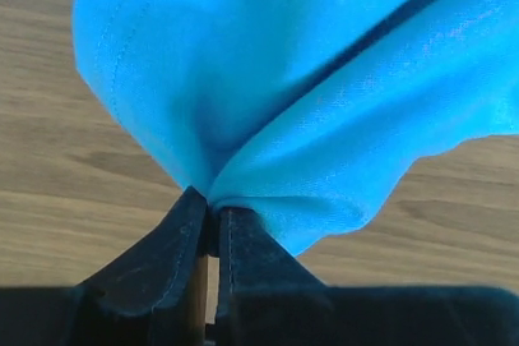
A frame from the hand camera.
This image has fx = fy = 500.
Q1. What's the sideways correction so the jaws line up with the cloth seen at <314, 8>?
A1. 26 millimeters to the right

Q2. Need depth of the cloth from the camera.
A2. 127 millimeters

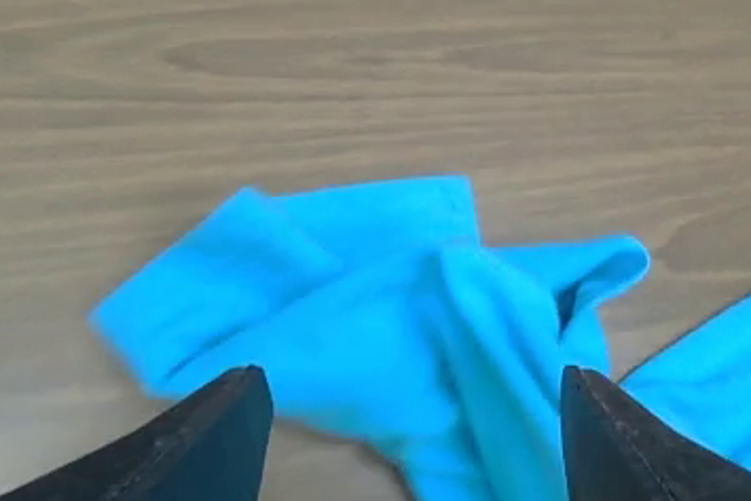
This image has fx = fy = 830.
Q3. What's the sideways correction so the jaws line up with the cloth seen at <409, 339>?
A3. 6 millimeters to the left

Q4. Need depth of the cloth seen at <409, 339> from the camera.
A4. 283 millimeters

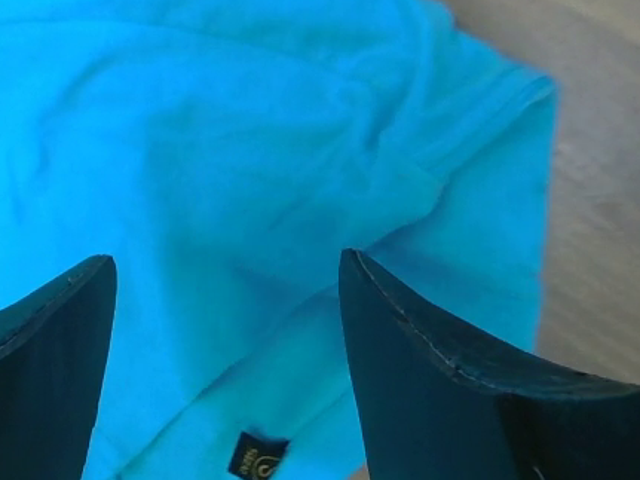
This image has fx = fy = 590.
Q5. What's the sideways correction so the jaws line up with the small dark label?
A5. 8 millimeters to the right

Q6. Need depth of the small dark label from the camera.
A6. 205 millimeters

